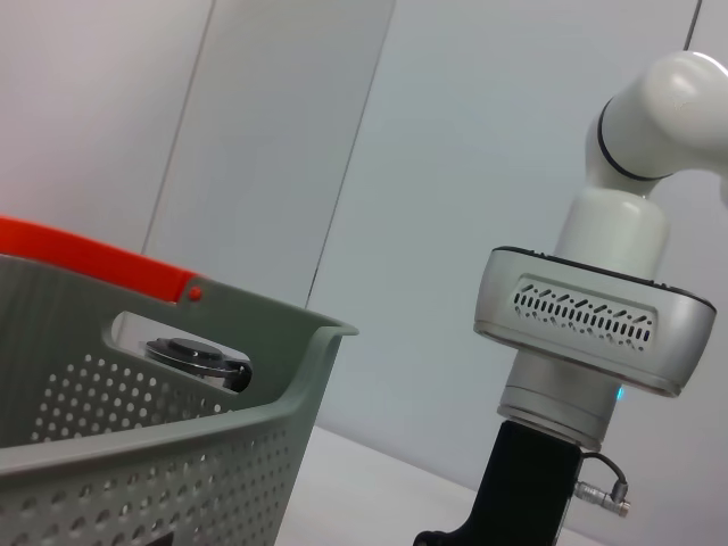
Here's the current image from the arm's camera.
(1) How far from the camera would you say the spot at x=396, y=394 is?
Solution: Looks like 36.7 inches.
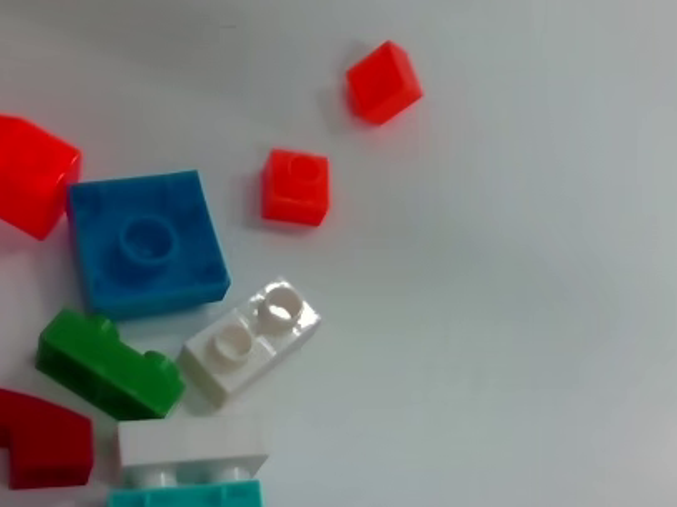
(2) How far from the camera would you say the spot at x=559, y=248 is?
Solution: Looks like 11.1 inches.
